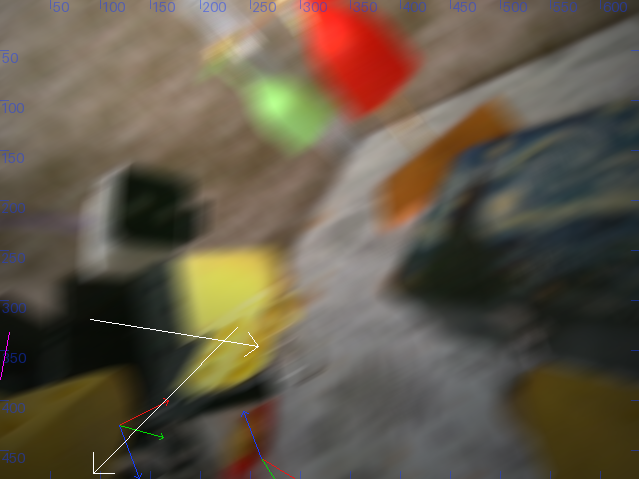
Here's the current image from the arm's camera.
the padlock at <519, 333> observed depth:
25.7 centimetres
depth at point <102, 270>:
19.7 centimetres
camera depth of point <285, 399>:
51.7 centimetres
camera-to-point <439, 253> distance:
32.7 centimetres
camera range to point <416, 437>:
33.6 centimetres
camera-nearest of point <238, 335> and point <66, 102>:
point <238, 335>
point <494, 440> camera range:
28.6 centimetres
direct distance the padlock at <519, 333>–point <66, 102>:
80.3 centimetres
